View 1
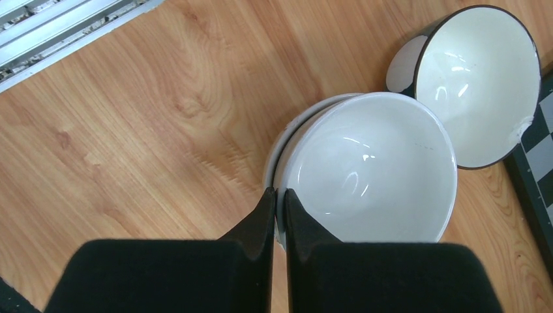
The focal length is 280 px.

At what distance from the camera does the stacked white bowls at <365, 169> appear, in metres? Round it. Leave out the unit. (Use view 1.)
0.18
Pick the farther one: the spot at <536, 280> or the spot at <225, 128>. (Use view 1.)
spot at <536, 280>
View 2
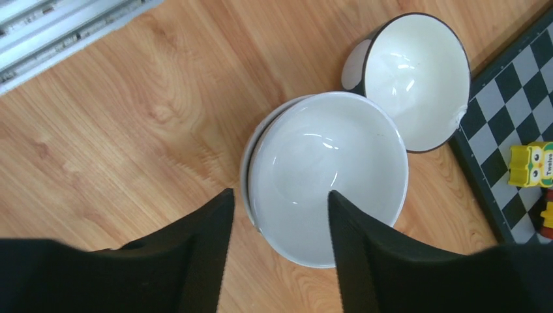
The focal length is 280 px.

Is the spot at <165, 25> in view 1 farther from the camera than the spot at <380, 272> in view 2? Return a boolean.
true
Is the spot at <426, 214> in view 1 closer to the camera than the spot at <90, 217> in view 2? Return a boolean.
true
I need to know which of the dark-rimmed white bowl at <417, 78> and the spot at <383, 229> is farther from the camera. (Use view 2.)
dark-rimmed white bowl at <417, 78>
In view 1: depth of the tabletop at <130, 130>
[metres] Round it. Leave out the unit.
0.20
